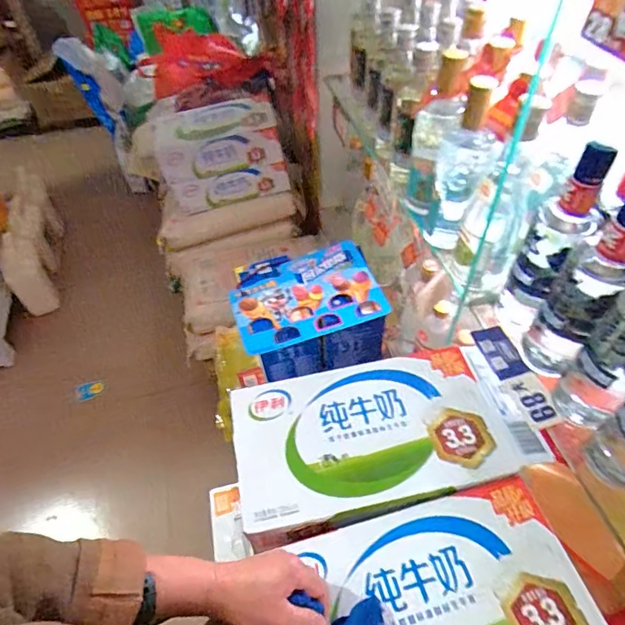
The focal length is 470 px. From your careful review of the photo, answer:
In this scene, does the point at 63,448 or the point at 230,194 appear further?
the point at 63,448

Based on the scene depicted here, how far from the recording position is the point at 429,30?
2.746 ft

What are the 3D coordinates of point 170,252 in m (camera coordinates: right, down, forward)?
(-0.422, -0.178, 1.383)

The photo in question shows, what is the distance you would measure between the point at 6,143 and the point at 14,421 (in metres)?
1.315

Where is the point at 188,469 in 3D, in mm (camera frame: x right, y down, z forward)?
(-403, 511, 1510)

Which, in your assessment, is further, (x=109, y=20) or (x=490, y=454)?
(x=109, y=20)

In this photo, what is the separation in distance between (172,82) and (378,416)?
1.505 m

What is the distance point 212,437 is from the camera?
4.942 feet

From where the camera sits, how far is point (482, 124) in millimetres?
605

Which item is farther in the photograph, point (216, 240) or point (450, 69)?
point (216, 240)

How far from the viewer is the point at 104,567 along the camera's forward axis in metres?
0.364

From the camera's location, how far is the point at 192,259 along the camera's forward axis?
1.403 metres

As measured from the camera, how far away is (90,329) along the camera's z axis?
5.184 ft

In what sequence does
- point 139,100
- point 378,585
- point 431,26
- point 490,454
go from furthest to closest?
point 139,100, point 431,26, point 490,454, point 378,585

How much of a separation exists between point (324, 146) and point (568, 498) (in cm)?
96.1

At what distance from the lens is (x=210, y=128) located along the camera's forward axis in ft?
4.107

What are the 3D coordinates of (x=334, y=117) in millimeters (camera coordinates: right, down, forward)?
(52, -457, 1092)

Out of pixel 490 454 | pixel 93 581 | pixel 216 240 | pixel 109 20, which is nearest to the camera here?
pixel 93 581

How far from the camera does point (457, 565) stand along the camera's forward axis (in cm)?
51.7

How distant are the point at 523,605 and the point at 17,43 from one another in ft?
7.562

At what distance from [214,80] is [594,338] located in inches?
56.85

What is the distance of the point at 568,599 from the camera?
1.620 feet

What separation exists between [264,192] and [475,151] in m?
0.857
